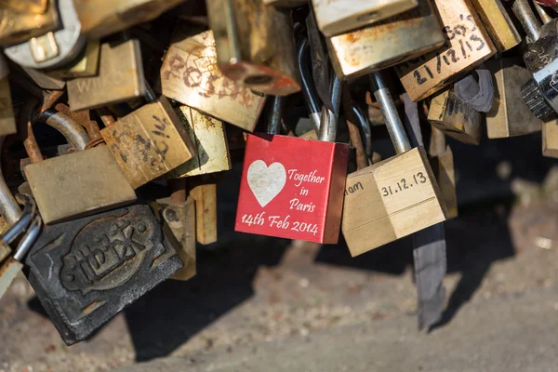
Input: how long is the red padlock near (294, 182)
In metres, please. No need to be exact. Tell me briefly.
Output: It measures roughly 0.07 metres.
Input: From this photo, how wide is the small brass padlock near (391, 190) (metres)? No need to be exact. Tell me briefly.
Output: Looks like 0.04 metres.
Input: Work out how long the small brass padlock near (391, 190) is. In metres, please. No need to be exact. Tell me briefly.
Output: 0.08 metres, roughly.
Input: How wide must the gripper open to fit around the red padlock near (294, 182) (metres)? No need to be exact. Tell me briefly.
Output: Best guess: 0.05 metres.
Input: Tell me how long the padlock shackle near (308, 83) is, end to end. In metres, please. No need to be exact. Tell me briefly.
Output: 0.04 metres end to end.
